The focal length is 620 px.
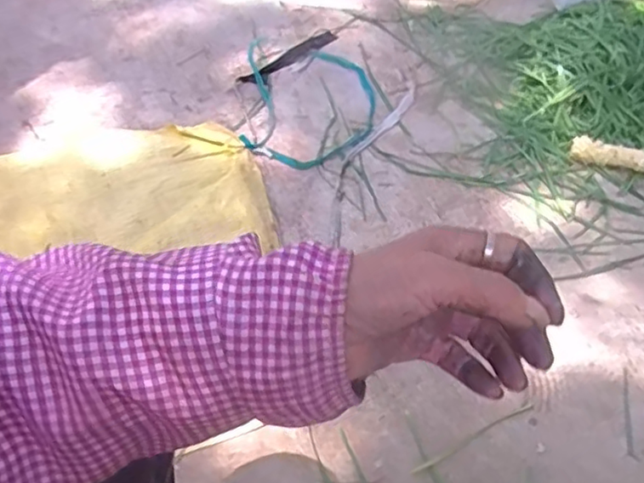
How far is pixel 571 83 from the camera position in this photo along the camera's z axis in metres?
1.070

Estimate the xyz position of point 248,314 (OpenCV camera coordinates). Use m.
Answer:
(-0.032, 0.031, 0.270)

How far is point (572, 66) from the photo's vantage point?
1081 millimetres

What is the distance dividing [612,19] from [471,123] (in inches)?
13.29

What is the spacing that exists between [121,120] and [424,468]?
31.56 inches

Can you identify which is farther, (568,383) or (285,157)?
(285,157)

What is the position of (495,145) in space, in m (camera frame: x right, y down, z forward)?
(0.308, -0.170, 1.105)

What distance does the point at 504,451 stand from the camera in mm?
749

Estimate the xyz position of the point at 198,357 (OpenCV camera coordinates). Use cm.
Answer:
(-5.5, 5.2, 27.8)

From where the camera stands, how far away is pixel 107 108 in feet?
3.829

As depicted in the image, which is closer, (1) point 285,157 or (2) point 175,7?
(1) point 285,157

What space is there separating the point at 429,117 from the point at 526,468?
0.673m

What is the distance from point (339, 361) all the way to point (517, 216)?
2.588ft

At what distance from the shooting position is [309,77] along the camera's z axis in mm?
1270

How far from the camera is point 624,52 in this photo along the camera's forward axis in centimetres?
108.9

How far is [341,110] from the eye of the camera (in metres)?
1.193

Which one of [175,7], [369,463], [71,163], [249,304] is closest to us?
[249,304]

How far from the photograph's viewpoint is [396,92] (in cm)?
123.3

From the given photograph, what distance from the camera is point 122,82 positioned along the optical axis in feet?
4.074

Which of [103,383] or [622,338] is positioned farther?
[622,338]

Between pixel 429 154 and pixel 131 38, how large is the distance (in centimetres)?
71.7

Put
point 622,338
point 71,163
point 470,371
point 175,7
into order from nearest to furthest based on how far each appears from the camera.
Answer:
1. point 470,371
2. point 622,338
3. point 71,163
4. point 175,7

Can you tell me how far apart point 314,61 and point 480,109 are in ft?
1.202
